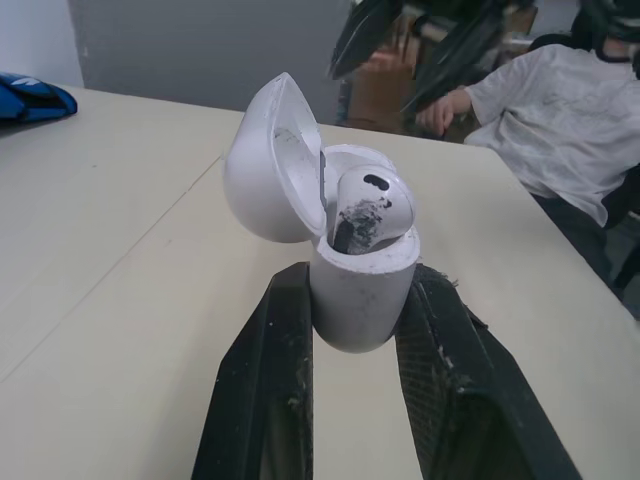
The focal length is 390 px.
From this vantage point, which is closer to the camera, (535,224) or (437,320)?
(437,320)

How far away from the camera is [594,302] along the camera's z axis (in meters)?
0.311

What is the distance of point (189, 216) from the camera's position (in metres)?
0.352

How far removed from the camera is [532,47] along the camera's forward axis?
1.030 m

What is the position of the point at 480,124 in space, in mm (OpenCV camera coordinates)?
(425, -310, 1042)

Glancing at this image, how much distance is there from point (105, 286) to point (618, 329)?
1.201ft

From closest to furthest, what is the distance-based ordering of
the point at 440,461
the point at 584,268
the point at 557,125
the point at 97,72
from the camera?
1. the point at 440,461
2. the point at 584,268
3. the point at 97,72
4. the point at 557,125

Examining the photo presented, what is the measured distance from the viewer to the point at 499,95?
1.014m

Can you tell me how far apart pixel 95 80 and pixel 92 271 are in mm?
629

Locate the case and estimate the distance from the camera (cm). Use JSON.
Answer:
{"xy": [362, 285], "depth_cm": 6.7}

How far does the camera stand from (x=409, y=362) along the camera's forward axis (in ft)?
0.244

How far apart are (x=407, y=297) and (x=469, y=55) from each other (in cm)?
13.4

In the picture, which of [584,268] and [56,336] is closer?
[56,336]

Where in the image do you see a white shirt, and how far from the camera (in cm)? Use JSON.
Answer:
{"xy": [560, 111], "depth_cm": 93.5}

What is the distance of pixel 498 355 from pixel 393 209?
1.15 inches

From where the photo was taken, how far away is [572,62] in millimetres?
961

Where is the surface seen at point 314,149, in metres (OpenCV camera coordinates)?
(-0.001, -0.018, 0.079)

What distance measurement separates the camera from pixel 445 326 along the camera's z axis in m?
0.065

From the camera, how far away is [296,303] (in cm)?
7.1
